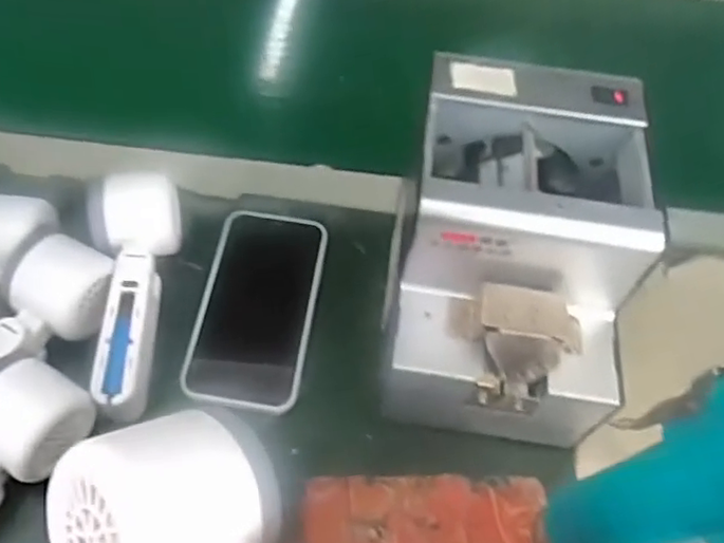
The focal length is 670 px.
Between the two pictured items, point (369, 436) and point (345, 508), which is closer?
point (345, 508)

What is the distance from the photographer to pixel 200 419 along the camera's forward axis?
214 millimetres

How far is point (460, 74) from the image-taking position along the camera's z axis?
38.0 centimetres

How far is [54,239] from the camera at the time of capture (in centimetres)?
41.4

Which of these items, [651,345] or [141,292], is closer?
[141,292]

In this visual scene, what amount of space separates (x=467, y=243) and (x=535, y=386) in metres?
0.088

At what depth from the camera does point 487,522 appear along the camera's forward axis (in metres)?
0.354

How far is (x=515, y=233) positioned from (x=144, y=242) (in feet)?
0.787

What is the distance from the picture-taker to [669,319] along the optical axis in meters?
0.491

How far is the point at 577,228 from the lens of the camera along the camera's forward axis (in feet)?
1.103

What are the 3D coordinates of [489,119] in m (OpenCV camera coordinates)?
(0.073, -0.087, 0.390)

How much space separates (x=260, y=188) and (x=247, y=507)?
0.325m

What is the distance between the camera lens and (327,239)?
1.577ft

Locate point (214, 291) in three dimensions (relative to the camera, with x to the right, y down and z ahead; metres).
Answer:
(-0.101, 0.013, 0.452)

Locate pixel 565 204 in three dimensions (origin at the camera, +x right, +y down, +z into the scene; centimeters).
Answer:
(10.0, -3.3, 33.6)

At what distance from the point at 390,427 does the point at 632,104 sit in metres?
0.237

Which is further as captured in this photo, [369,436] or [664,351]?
[664,351]

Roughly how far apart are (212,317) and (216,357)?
0.030 metres

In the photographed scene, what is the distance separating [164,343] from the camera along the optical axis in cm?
42.8

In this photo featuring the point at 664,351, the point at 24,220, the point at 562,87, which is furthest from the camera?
the point at 664,351

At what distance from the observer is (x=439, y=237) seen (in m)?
0.345

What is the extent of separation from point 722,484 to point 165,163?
0.409m

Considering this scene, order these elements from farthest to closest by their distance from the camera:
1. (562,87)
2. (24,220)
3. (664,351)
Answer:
(664,351) → (24,220) → (562,87)
